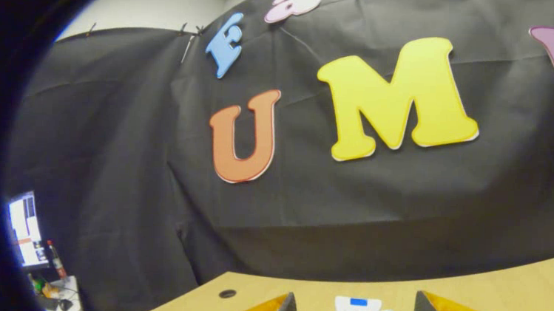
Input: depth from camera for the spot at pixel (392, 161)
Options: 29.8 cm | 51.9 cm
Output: 51.9 cm
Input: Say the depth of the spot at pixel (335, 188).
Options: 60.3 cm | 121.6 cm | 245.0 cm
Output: 60.3 cm
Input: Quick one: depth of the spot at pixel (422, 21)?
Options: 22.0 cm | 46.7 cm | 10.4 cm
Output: 46.7 cm
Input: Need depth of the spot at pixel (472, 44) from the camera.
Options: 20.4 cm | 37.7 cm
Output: 37.7 cm
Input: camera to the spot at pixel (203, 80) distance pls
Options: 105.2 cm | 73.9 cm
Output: 105.2 cm
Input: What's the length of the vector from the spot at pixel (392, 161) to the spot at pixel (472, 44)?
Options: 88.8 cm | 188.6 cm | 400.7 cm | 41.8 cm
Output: 41.8 cm
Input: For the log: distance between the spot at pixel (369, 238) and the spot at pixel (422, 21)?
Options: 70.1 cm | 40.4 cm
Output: 70.1 cm
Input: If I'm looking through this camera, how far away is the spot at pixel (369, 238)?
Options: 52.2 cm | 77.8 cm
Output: 52.2 cm
